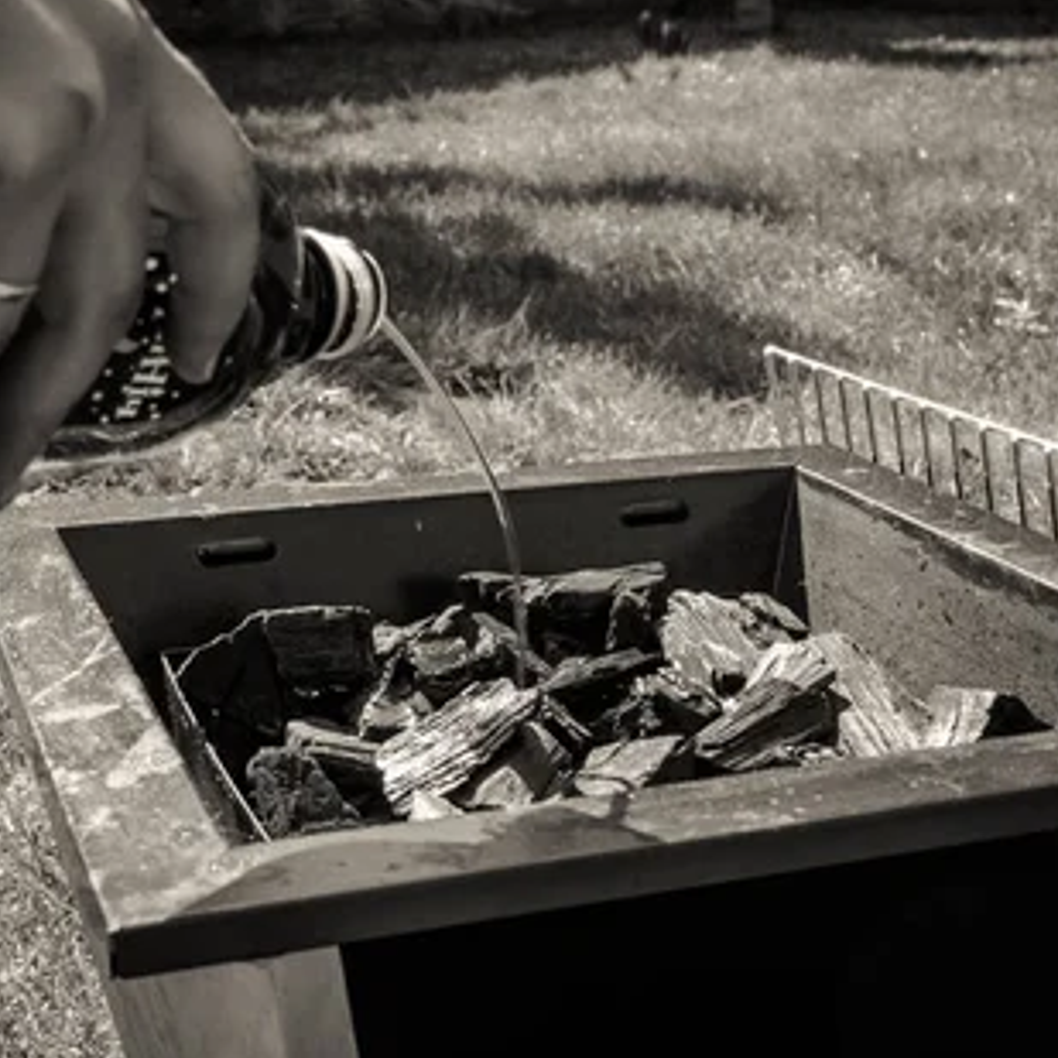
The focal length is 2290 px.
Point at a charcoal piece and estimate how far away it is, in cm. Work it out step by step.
Location: (566, 604)
Edges: (470, 604), (662, 590)
Size in the image = √((662 - 470)² + (604 - 590)²) = 193 px
Actual size ≈ 8.0 cm
Depth = focal length × actual size / size in the image = 2290 × 8.0 / 193 = 94.9 cm
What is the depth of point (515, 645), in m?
0.928
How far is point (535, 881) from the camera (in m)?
0.636
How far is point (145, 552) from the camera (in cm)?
91.1
